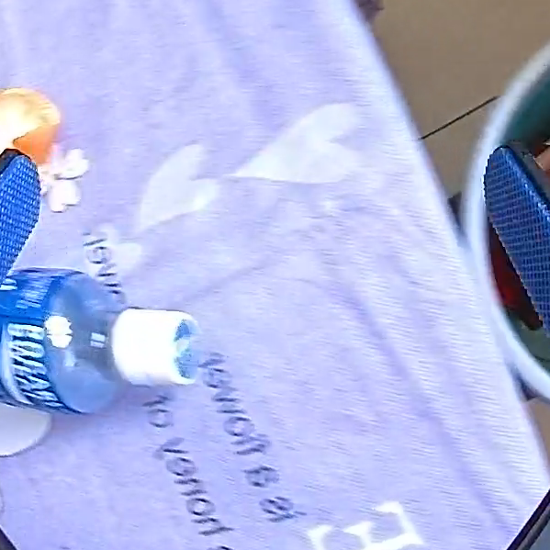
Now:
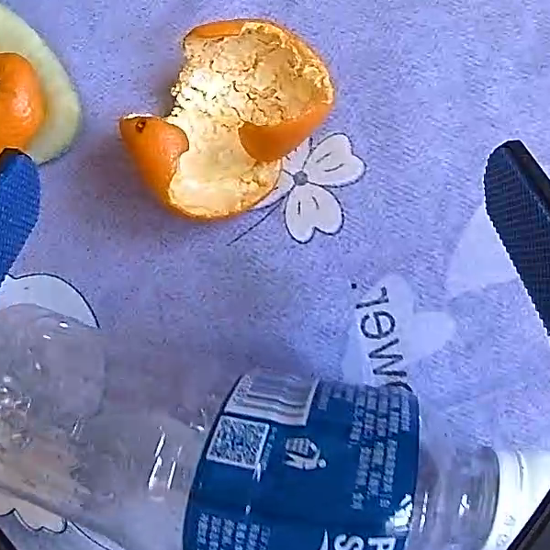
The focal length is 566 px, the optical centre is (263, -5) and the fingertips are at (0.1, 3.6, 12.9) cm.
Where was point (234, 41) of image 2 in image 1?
[5, 101]
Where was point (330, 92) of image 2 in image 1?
[56, 123]
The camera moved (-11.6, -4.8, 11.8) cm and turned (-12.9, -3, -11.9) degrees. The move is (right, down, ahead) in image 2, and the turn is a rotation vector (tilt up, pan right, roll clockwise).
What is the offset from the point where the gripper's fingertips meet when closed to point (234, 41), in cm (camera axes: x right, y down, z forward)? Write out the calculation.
In image 1: (5, 101)
Lens distortion: too large to triangulate
Estimated depth ≈ 16.5 cm
Right of the camera = (x − centre x) × depth / focal length = (234 − 263) × 16.5 / 566 = -0.8 cm
Down from the camera = (y − centre y) × depth / focal length = (41 − (-5)) × 16.5 / 566 = 1.3 cm
Offset = (right, down, depth) − fingertips = (-0.8, 1.3, 16.5) − (0.1, 3.6, 12.9) = (-0.9, -2.3, 3.6) cm
Is that point where the fingertips would close? no
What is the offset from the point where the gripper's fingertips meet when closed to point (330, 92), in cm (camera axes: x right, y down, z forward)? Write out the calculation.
In image 1: (56, 123)
Lens distortion: too large to triangulate
Estimated depth ≈ 16.2 cm
Right of the camera = (x − centre x) × depth / focal length = (330 − 263) × 16.2 / 566 = 1.9 cm
Down from the camera = (y − centre y) × depth / focal length = (92 − (-5)) × 16.2 / 566 = 2.8 cm
Offset = (right, down, depth) − fingertips = (1.9, 2.8, 16.2) − (0.1, 3.6, 12.9) = (1.8, -0.8, 3.3) cm
Is that point where the fingertips would close? no
